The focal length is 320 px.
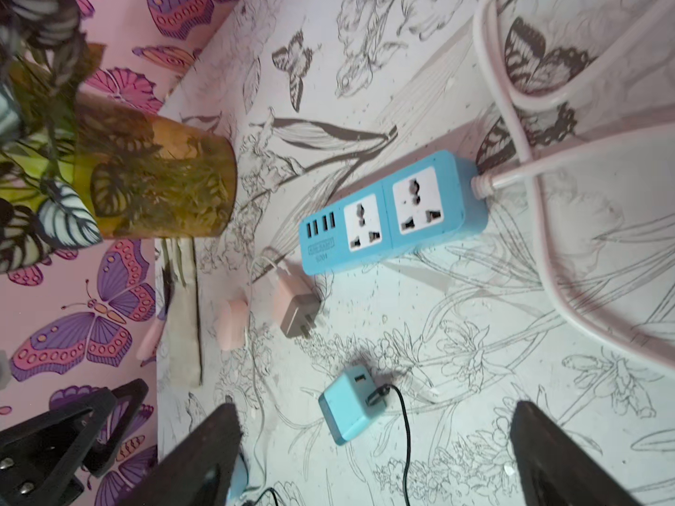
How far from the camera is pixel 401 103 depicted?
9.76 inches

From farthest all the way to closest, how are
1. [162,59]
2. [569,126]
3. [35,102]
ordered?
[162,59] > [35,102] > [569,126]

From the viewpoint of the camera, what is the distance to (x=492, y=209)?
194mm

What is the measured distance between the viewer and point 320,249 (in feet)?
0.895

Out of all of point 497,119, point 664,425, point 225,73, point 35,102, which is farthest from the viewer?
point 225,73

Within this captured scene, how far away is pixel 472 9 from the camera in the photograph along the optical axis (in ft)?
0.668

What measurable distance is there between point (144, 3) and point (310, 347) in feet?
1.812

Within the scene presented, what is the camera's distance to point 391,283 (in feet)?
0.835

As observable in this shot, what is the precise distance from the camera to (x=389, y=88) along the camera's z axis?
257mm

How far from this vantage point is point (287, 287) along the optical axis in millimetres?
318

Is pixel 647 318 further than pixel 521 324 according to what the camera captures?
No

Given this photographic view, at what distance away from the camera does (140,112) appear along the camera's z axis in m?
0.406

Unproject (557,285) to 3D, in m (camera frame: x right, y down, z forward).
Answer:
(0.119, 0.016, 0.159)

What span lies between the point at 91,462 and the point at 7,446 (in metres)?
0.085

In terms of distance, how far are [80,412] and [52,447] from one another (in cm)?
3.7

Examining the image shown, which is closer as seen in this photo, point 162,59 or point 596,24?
point 596,24

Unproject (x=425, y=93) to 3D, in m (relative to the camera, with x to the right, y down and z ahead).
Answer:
(0.067, -0.113, 0.231)

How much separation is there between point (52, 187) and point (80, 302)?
52.2 cm

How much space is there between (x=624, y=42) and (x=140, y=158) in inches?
17.34

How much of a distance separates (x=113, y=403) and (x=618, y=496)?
0.321 meters

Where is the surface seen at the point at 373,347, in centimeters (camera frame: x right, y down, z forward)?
(3.2, 7.4, 26.9)

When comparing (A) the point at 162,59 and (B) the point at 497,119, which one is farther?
(A) the point at 162,59

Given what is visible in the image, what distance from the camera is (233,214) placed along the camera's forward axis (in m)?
0.460
